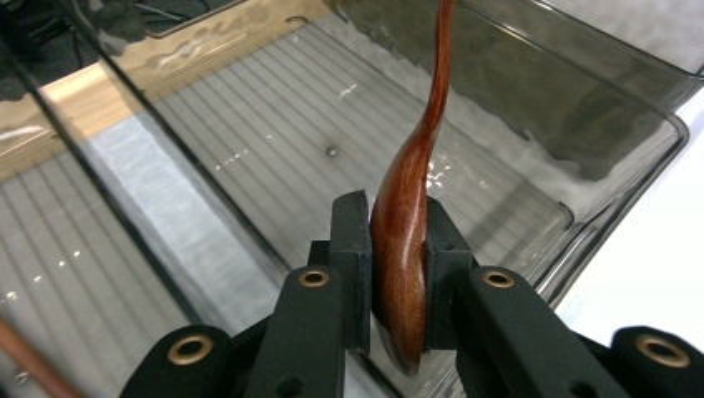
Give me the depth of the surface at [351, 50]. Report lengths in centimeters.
About 27.1 cm
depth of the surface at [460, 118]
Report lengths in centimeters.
About 23.4 cm
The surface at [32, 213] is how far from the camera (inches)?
About 7.8 in
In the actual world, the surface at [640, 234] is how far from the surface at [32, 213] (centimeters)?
About 34.0 cm
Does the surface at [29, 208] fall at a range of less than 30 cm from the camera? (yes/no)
Yes
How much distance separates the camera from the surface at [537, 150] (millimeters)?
About 208 mm
